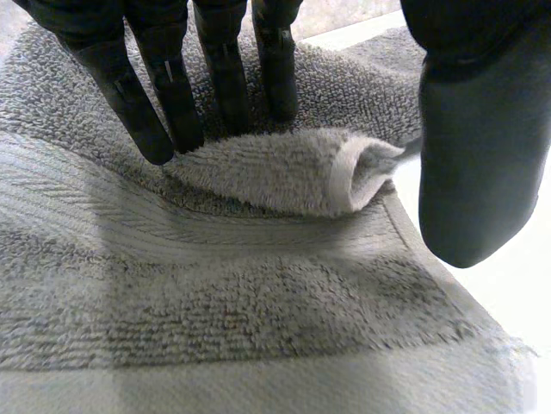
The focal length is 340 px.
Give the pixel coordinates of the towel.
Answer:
(216, 319)

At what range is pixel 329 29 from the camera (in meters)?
0.767
